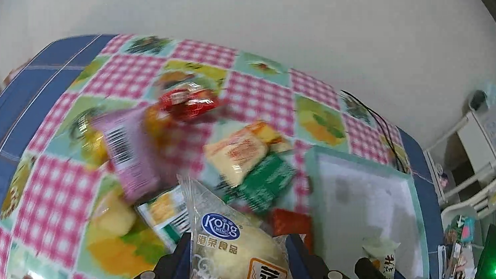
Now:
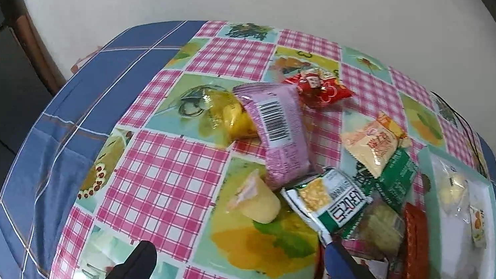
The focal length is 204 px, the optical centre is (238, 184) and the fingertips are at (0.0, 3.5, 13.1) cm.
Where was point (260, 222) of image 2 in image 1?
[118, 234]
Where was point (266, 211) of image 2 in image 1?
[120, 225]
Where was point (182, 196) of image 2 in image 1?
[67, 213]
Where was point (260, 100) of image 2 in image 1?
[111, 127]
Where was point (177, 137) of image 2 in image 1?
[66, 160]
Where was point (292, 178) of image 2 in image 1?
[143, 194]
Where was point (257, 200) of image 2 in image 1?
[110, 215]
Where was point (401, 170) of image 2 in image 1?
[268, 176]
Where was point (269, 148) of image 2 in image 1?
[118, 169]
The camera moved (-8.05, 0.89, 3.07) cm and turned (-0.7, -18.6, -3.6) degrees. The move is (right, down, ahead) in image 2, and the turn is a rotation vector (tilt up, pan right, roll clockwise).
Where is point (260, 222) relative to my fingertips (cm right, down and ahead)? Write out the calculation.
Match in image 1: (118, 234)
Lens distortion: too large to triangulate
Estimated depth ≈ 17.8 cm
Right of the camera = (x − centre x) × depth / focal length = (260 − 238) × 17.8 / 204 = 1.9 cm
Down from the camera = (y − centre y) × depth / focal length = (222 − 184) × 17.8 / 204 = 3.3 cm
From the fingertips = (right, down, depth) − fingertips = (1.9, 3.3, 17.8) − (0.0, 3.5, 13.1) = (1.9, -0.2, 4.7) cm
Would the fingertips close on that exact spot? no
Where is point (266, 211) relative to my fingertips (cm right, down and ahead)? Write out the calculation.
Match in image 1: (120, 225)
Lens distortion: too large to triangulate
Estimated depth ≈ 17.1 cm
Right of the camera = (x − centre x) × depth / focal length = (266 − 238) × 17.1 / 204 = 2.3 cm
Down from the camera = (y − centre y) × depth / focal length = (211 − 184) × 17.1 / 204 = 2.3 cm
From the fingertips = (right, down, depth) − fingertips = (2.3, 2.3, 17.1) − (0.0, 3.5, 13.1) = (2.3, -1.2, 4.0) cm
Would the fingertips close on that exact spot? no
